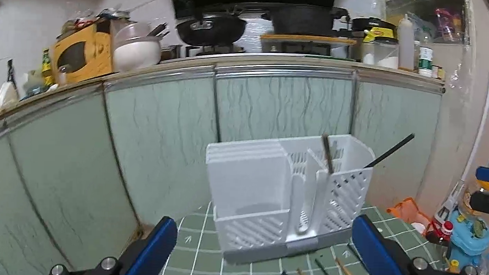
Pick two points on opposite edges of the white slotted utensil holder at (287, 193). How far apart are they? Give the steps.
Physical size ≈ 18.6 cm
Edges: (288, 138), (298, 253)
Apparent size = √((298 - 288)² + (253 - 138)²) = 115 px
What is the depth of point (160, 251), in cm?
8.6
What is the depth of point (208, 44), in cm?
78.6
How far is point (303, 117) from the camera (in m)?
0.67
